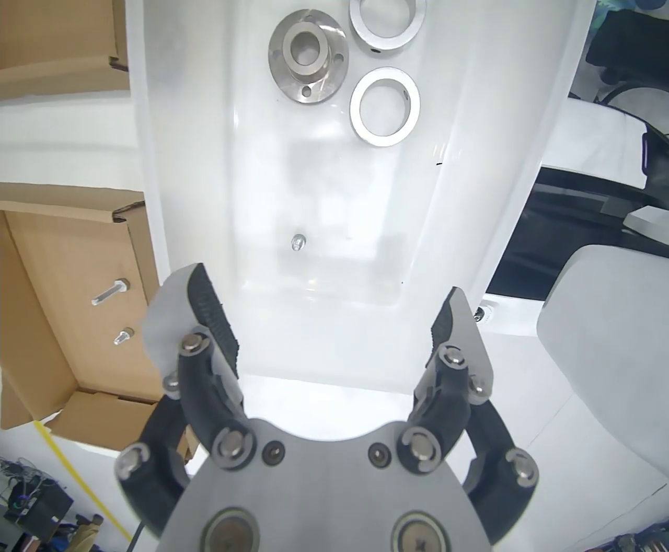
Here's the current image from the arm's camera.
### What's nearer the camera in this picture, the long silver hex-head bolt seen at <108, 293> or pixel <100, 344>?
the long silver hex-head bolt seen at <108, 293>

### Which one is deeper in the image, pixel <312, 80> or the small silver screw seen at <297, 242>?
the small silver screw seen at <297, 242>

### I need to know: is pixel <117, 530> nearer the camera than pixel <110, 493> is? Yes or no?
no

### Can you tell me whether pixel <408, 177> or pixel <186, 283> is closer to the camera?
pixel <186, 283>

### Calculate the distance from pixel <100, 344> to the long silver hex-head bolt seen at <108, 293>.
approx. 115 mm

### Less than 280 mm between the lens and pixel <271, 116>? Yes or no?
yes

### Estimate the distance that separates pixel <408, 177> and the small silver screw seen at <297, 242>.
approx. 112 mm

